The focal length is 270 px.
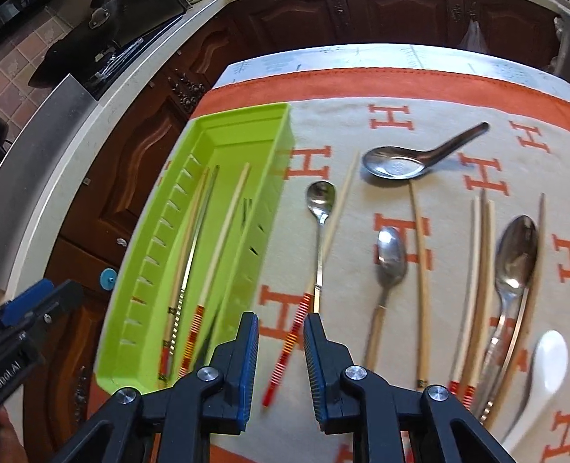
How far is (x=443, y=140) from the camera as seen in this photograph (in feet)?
0.761

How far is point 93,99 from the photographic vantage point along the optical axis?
356 mm

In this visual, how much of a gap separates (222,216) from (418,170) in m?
0.190

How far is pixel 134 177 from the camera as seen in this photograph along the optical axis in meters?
0.438

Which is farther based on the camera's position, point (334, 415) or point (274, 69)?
point (274, 69)

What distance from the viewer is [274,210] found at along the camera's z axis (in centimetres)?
24.5

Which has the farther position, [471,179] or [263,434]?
[471,179]

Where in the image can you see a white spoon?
(545, 368)

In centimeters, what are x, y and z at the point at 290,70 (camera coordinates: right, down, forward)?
(0.9, -25.7, 37.8)

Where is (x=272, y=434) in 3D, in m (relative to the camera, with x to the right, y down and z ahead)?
(-0.008, 0.148, 0.159)

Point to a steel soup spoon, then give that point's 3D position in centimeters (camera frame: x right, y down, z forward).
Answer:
(396, 164), at (10.1, -6.2, 22.7)

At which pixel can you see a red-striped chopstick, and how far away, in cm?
(290, 346), 18.6 cm

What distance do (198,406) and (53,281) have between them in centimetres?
38.0

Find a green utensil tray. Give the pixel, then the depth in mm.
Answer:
[267,164], 215 mm

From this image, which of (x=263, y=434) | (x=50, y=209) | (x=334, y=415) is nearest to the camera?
(x=334, y=415)

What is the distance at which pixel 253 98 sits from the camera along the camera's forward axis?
35.3cm

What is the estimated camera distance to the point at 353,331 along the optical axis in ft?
0.593

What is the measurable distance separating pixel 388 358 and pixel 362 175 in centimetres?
15.8

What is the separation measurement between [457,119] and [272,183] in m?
0.219

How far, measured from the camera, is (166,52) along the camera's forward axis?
43.8cm

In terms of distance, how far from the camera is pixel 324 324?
0.190 metres
